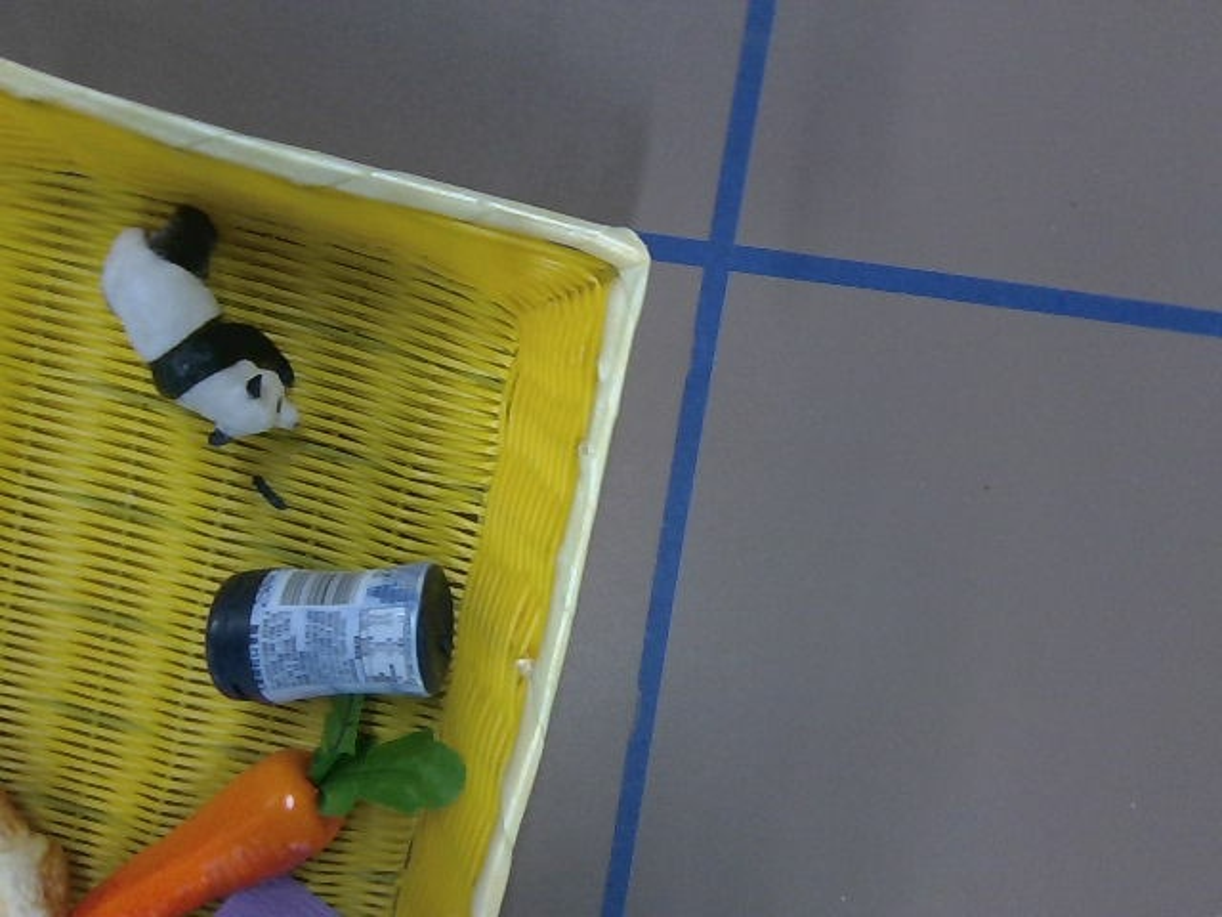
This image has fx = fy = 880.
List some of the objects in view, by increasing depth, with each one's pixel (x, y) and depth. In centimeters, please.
1. panda figurine: [228, 373], 29.8 cm
2. black labeled bottle: [273, 635], 30.7 cm
3. orange toy carrot: [279, 812], 33.0 cm
4. yellow woven basket: [461, 358], 33.3 cm
5. brown bread piece: [33, 868], 33.5 cm

